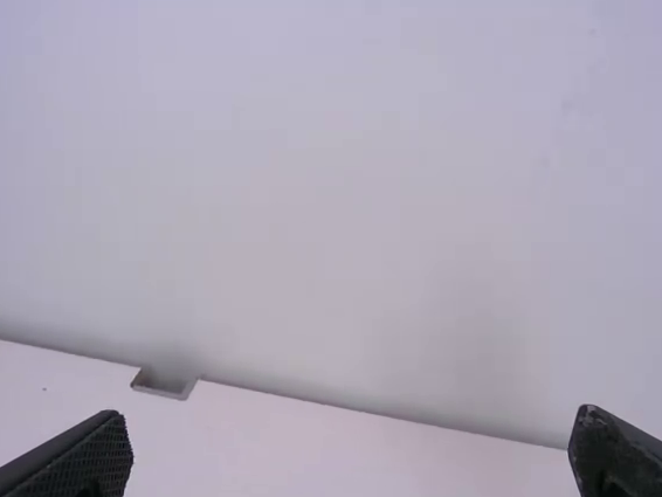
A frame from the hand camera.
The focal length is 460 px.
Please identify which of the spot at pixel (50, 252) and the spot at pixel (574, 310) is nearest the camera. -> the spot at pixel (574, 310)
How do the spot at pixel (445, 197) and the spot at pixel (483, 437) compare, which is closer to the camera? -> the spot at pixel (445, 197)
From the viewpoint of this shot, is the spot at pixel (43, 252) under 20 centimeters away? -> no
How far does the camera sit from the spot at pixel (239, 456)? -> roughly 43.3 centimeters
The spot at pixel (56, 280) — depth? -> roughly 50.7 centimeters
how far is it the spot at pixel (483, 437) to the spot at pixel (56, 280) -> roughly 49.5 centimeters
